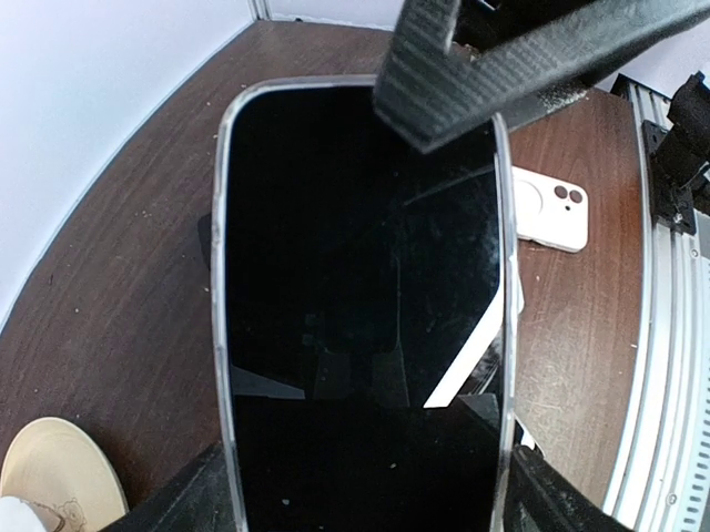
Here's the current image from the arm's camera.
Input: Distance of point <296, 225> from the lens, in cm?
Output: 8.9 centimeters.
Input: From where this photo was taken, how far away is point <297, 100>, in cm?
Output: 8.9 centimeters.
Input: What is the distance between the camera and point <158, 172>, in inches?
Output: 16.7 inches.
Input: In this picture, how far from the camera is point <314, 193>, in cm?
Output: 9.0 centimeters.
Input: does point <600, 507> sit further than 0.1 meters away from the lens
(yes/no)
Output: Yes.
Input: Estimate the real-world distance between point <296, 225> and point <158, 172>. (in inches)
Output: 17.3 inches.
